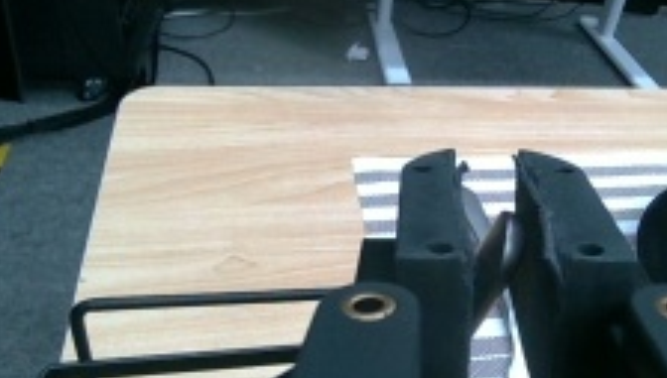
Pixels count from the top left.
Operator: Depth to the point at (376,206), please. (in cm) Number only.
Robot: 39.7
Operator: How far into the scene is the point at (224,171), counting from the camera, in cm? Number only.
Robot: 41.6
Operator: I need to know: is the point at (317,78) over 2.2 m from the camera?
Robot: no
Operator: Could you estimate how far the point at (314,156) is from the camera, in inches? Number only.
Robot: 17.0
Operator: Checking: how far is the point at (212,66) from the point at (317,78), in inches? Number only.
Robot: 10.4
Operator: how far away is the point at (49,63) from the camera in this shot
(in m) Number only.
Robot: 1.425
